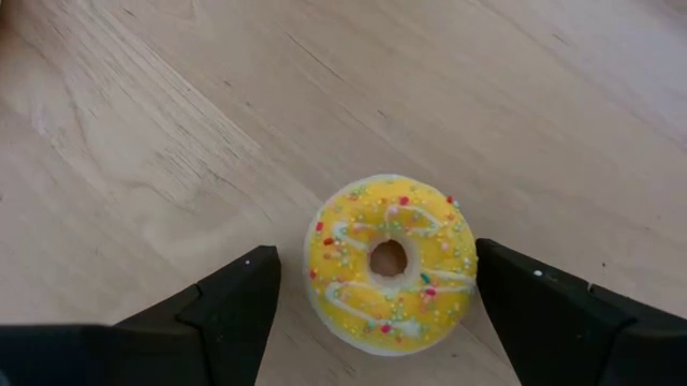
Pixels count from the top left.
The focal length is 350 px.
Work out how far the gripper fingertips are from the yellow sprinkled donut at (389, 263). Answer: 0.015 m
